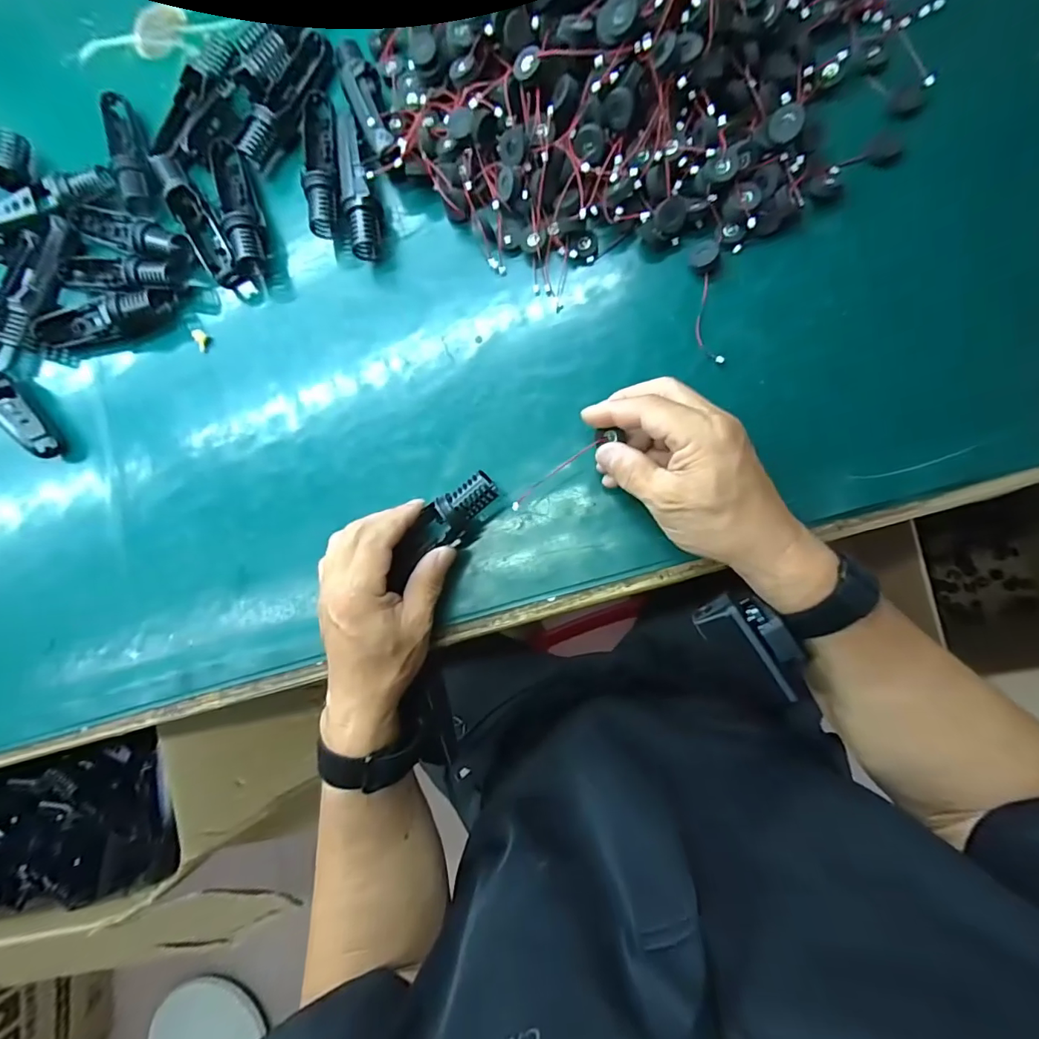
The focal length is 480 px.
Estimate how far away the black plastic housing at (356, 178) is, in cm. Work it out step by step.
Endpoints: (341, 111), (373, 263)
Real span ≈ 12.4 cm
Apparent span = √((373 - 341)² + (263 - 111)²) = 155 px
Distance = focal length × real span / apparent span = 480 × 12.4 / 155 = 38.4 cm
